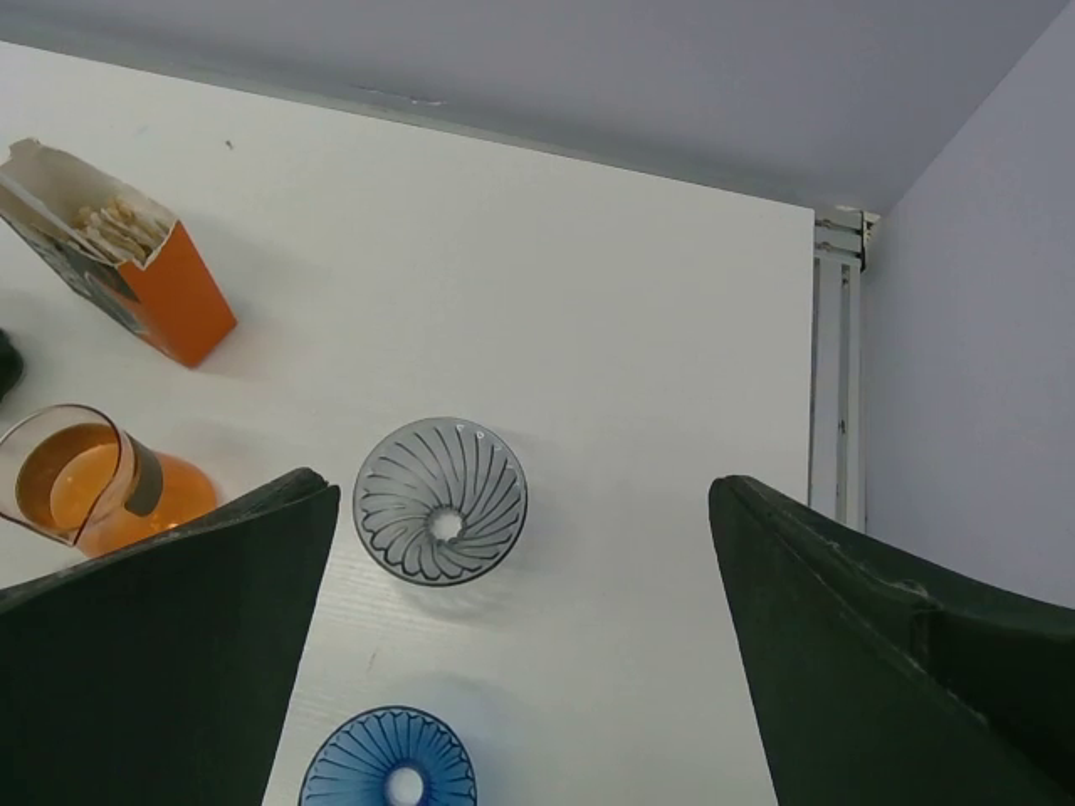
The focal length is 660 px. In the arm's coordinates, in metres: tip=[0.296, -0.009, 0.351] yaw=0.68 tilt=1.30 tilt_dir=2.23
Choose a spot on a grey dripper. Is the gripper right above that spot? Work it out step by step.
Grey dripper: pixel (440, 501)
Spot straight below the gripper: (497, 628)
Error right in the picture ≈ -0.044 m
Error up in the picture ≈ 0.086 m
Picture right, in the arm's axes = (cos(yaw), sin(yaw)) = (cos(0.68), sin(0.68)) = (0.778, 0.629)
Picture up, in the arm's axes = (-sin(yaw), cos(yaw)) = (-0.629, 0.778)
Move = error right * picture right + error up * picture up = -0.044 * (0.778, 0.629) + 0.086 * (-0.629, 0.778) = (-0.088, 0.039) m
Target = tip + move = (0.296, -0.009) + (-0.088, 0.039) = (0.208, 0.030) m
Distance to move = sqrt((-0.088)^2 + 0.039^2) = 0.096 m
Lined up (within 0.02 m)? 0.096 >= 0.02, so no
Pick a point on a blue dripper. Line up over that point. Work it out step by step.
Blue dripper: pixel (390, 761)
Spot straight below the gripper: (497, 628)
Error right in the picture ≈ -0.066 m
Error up in the picture ≈ -0.083 m
Picture right, in the arm's axes = (cos(yaw), sin(yaw)) = (cos(0.68), sin(0.68)) = (0.778, 0.629)
Picture up, in the arm's axes = (-sin(yaw), cos(yaw)) = (-0.629, 0.778)
Move = error right * picture right + error up * picture up = -0.066 * (0.778, 0.629) + (-0.083) * (-0.629, 0.778) = (0.001, -0.106) m
Target = tip + move = (0.296, -0.009) + (0.001, -0.106) = (0.297, -0.115) m
Distance to move = sqrt(0.001^2 + (-0.106)^2) = 0.106 m
Lined up already (within 0.02 m)? 0.106 >= 0.02, so no
